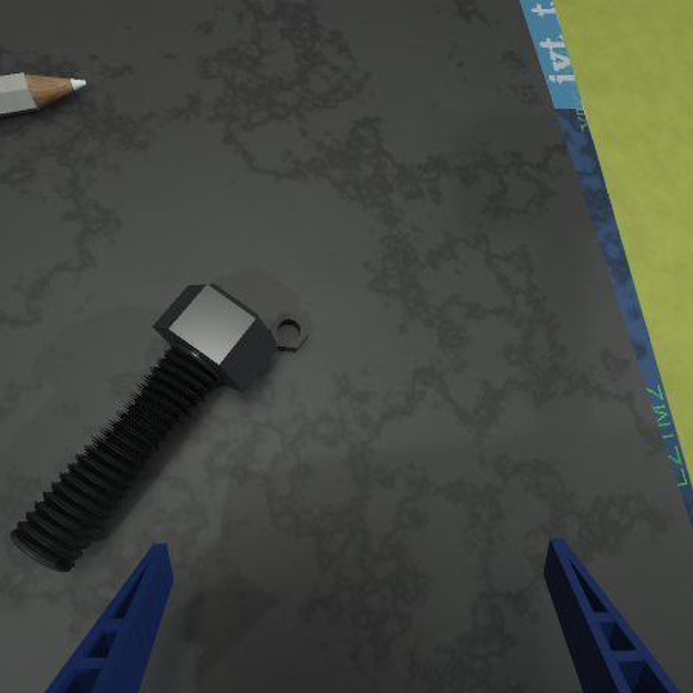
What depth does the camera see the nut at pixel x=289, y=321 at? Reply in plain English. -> From the lens, the nut at pixel x=289, y=321 is about 160 mm away.
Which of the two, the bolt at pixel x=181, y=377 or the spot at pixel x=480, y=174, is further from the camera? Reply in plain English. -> Of the pair the bolt at pixel x=181, y=377 and the spot at pixel x=480, y=174, the one farther out is the spot at pixel x=480, y=174.
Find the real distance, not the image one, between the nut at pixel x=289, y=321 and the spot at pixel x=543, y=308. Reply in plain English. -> Going straight from the nut at pixel x=289, y=321 to the spot at pixel x=543, y=308 covers 81 mm.
